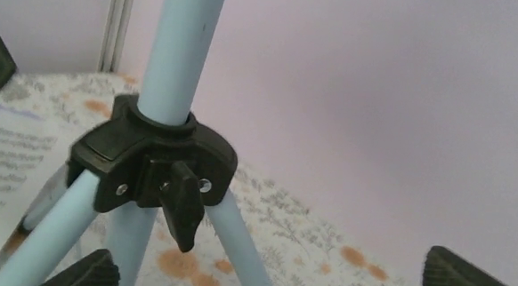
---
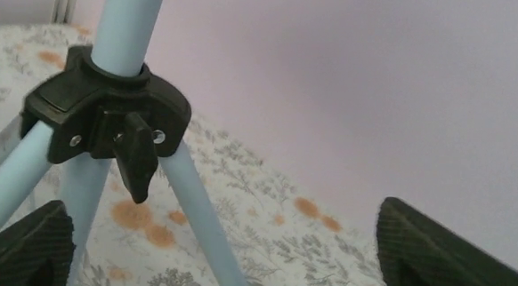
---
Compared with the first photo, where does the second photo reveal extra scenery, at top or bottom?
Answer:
bottom
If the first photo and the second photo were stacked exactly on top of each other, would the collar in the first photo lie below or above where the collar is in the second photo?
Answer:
below
